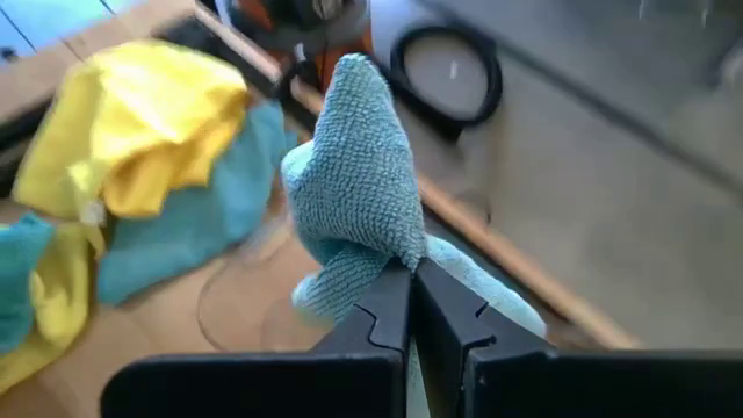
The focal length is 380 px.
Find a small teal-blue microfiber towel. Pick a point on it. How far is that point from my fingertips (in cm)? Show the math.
Where the fingertips would meet: at (414, 274), depth ≈ 10.9 cm
Small teal-blue microfiber towel: at (164, 244), depth ≈ 35.9 cm
Ahead = object depth − fingertip depth = 35.9 − 10.9 = 25.0 cm
Right of the fingertips ≈ -21.5 cm
Down from the fingertips ≈ 1.4 cm
Total distance = √(ahead² + right² + down²) = √(25.0² + (-21.5)² + 1.4²) = 33.0 cm
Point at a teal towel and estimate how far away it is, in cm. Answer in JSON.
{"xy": [350, 172], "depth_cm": 11.1}
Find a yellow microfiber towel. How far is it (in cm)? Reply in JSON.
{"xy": [143, 122], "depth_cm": 35.0}
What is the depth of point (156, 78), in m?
0.394
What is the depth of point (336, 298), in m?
0.113
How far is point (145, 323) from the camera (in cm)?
34.2
